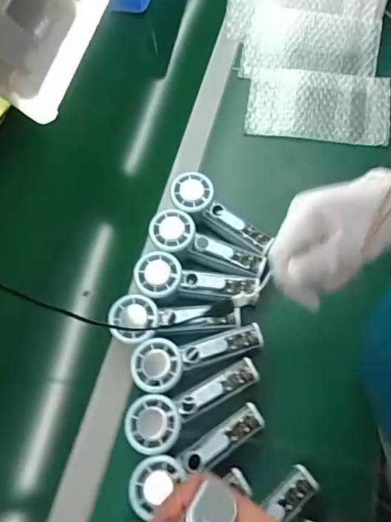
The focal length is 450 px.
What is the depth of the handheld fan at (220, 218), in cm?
59.4
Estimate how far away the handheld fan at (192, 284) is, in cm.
56.2
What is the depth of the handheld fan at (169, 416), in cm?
50.0
